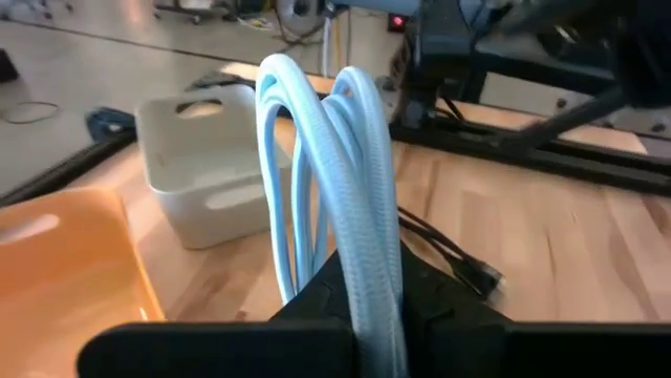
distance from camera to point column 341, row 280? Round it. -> 0.07 meters
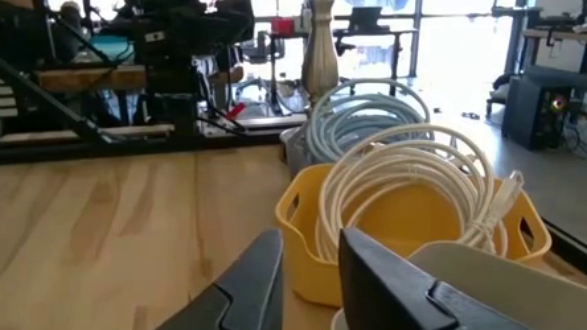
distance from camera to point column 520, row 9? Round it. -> 3.99 meters
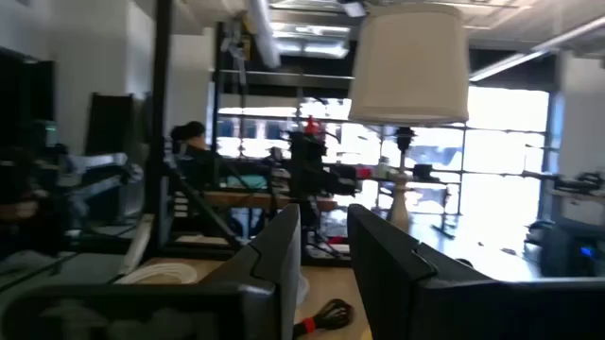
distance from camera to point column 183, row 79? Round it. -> 4.42 meters
